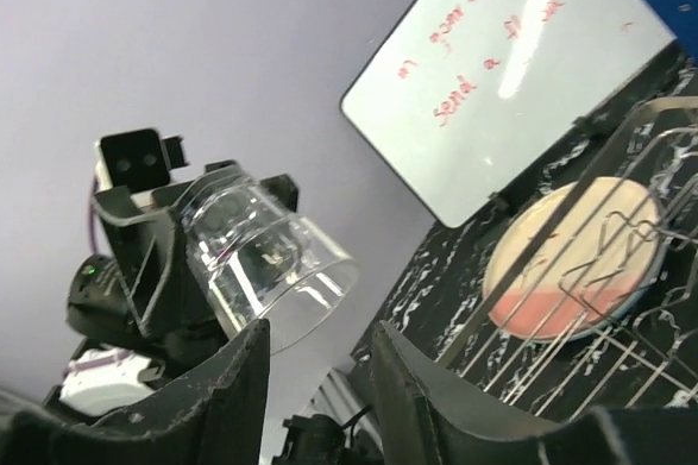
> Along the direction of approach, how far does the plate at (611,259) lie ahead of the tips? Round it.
0.22 metres
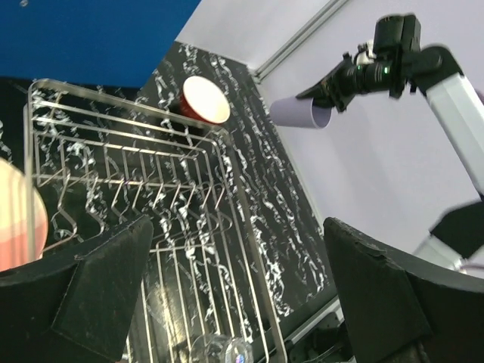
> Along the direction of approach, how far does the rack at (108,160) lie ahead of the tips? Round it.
0.25 metres
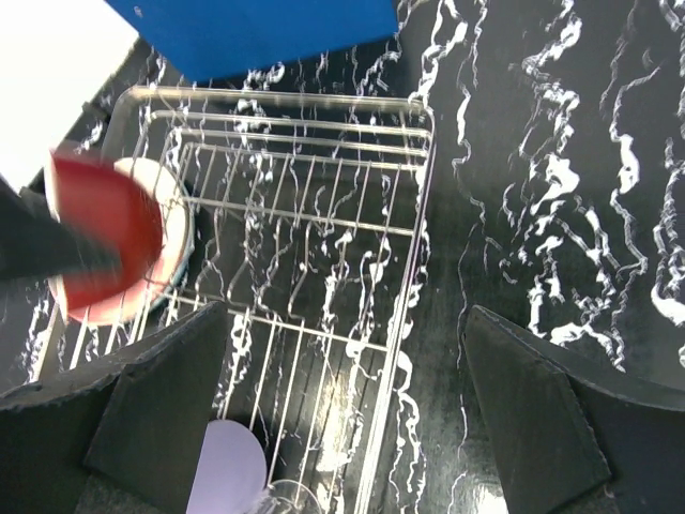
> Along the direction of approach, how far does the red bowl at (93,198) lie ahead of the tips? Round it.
0.10 metres
